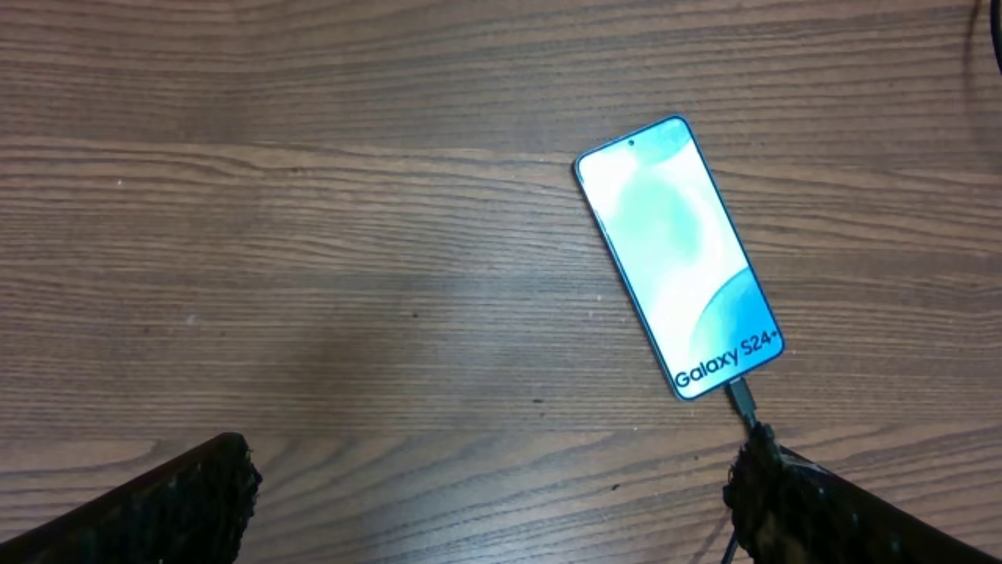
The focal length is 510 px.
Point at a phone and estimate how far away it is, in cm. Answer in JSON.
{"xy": [645, 179], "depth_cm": 29.7}
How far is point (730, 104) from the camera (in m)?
0.32
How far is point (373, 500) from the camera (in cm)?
28.3
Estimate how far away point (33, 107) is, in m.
0.27
